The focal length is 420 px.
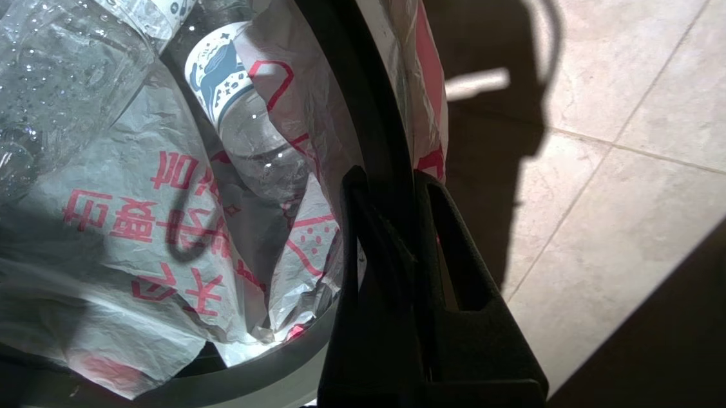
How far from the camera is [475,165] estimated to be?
1.465ft

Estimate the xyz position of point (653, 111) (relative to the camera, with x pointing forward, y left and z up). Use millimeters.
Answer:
(395, -281, 90)

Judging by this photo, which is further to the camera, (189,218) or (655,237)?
(655,237)

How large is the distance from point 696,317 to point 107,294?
2.274 feet

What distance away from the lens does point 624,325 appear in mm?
582

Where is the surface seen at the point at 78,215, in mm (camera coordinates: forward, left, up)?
(189, 128, -5)

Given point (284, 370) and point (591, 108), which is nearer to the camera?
point (284, 370)

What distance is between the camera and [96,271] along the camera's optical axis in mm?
189

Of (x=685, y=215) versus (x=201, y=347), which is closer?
(x=201, y=347)

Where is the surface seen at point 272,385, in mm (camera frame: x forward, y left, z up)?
(169, 36, -73)

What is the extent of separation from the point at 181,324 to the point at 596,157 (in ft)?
1.37

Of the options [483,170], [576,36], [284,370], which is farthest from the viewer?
[483,170]

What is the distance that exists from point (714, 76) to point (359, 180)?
16.88 inches

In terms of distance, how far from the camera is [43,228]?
0.618ft

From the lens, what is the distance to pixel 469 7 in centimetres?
35.4

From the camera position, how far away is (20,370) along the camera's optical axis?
19.0cm

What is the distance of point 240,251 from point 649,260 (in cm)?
52.6

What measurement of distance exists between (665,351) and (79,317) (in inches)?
28.80

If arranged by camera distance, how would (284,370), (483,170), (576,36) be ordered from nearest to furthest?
(284,370) < (576,36) < (483,170)

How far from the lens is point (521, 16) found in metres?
0.35

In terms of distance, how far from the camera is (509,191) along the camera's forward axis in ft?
1.52

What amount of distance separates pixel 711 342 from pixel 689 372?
7.6 centimetres

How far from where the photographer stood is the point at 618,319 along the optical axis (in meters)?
0.58
